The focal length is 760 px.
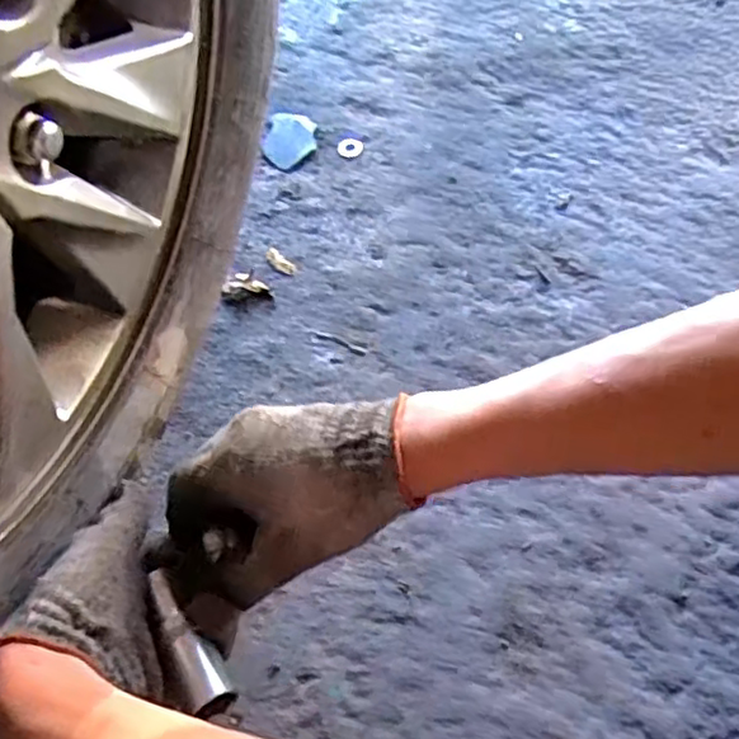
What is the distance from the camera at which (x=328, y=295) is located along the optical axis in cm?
70.6

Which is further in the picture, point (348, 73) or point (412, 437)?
point (348, 73)

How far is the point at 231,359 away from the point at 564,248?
32.6 cm

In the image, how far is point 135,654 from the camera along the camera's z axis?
36.3cm

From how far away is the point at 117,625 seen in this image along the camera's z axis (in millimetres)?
366

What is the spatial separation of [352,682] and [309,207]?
445 millimetres

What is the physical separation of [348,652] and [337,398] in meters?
0.208

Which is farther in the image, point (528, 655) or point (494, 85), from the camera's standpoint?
point (494, 85)

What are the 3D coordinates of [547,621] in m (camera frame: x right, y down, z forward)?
(0.130, 0.184, 0.558)

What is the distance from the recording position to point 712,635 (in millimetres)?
550

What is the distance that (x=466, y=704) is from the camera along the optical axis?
0.531m

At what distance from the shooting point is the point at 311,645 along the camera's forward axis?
0.551 m

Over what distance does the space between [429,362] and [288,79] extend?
39.5 centimetres

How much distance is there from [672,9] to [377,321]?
545mm

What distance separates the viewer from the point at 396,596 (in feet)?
1.861

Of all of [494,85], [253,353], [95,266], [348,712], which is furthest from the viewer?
[494,85]

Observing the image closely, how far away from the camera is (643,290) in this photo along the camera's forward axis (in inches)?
27.32

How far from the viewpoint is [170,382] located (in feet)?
1.597

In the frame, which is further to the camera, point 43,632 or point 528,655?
point 528,655

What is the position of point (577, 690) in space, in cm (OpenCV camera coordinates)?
(14.5, 22.4, 53.5)

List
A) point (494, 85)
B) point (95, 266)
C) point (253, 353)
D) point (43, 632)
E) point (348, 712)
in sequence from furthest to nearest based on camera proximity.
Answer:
point (494, 85)
point (253, 353)
point (348, 712)
point (95, 266)
point (43, 632)

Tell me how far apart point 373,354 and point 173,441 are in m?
0.186

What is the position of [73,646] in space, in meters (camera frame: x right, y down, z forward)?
(-0.134, 0.126, 0.346)
